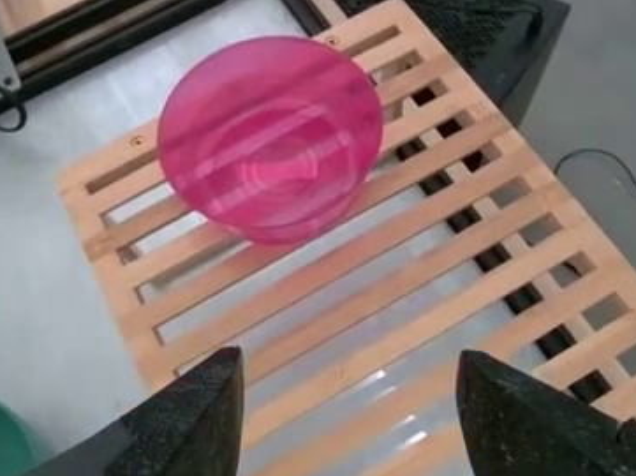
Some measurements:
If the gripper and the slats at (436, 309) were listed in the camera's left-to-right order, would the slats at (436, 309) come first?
no
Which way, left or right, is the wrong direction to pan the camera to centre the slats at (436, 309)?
left
